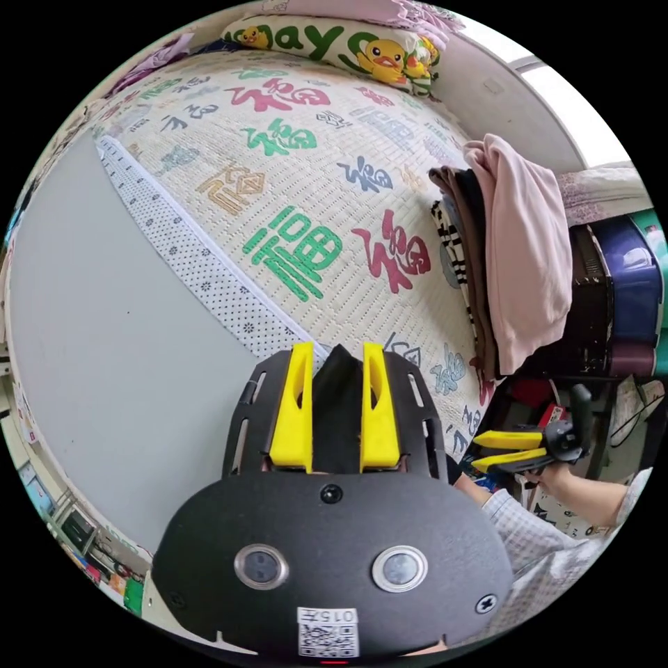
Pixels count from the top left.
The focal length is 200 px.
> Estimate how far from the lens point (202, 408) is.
around 0.168 m
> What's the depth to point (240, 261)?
around 0.188 m
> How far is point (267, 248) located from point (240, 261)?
around 0.034 m
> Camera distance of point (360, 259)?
around 0.235 m
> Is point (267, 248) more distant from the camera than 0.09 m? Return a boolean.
true
